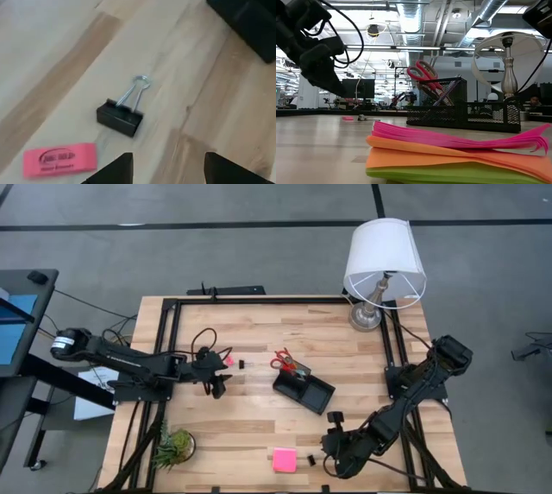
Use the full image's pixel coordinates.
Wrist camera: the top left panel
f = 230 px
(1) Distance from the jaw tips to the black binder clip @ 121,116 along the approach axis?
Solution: 70mm
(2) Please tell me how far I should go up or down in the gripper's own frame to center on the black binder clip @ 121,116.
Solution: 1mm up
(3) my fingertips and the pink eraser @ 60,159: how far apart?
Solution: 90mm
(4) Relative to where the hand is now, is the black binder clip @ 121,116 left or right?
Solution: left
